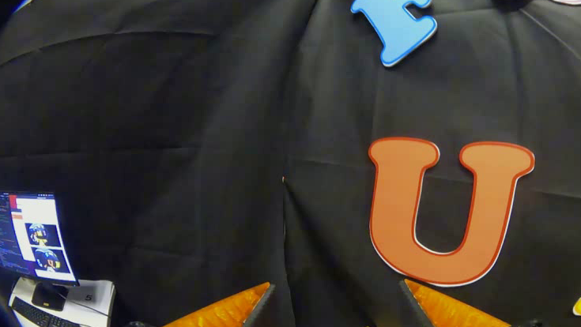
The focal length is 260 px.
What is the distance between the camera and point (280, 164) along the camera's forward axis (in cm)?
70.0

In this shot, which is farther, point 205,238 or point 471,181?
point 205,238

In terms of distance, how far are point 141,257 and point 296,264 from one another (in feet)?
1.56

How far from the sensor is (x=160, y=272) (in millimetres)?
640

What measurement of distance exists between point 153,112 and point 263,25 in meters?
0.41

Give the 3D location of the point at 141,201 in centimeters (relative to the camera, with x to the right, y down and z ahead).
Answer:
(-42.0, 10.7, 60.6)

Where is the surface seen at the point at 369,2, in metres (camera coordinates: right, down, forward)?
(0.170, -0.473, 0.501)

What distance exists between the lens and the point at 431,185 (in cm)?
36.6

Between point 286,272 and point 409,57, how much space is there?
28.52 inches

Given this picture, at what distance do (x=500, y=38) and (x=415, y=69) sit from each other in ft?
0.60

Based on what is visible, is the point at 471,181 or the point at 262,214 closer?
the point at 471,181

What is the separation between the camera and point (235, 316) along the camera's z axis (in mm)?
99

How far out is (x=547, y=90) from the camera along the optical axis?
0.20 m

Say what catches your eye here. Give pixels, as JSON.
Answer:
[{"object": "keyboard", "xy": [46, 319]}, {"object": "monitor", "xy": [26, 237]}]

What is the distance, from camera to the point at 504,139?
0.27 m

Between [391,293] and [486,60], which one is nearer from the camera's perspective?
[486,60]

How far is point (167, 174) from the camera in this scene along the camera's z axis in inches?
24.70

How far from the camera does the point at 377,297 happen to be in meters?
0.44
